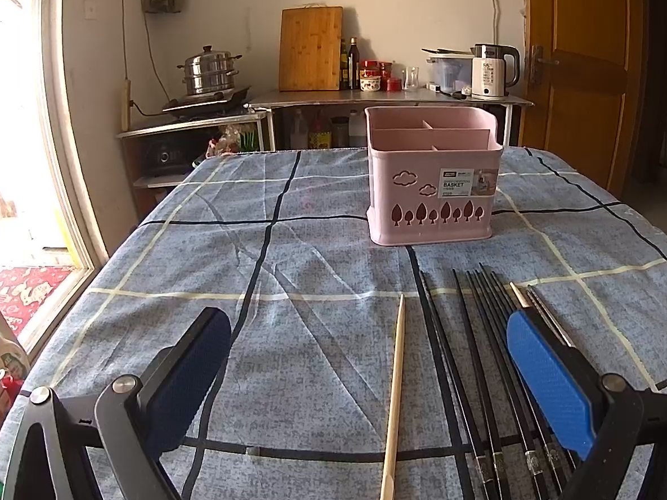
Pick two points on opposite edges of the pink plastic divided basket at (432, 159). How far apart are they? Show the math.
Real size ≈ 14.2 cm
Edges: (369, 176), (497, 174)
Size in the image = √((497 - 369)² + (176 - 174)²) = 128 px
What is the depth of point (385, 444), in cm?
17.8
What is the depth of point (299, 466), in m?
0.16
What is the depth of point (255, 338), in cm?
25.7
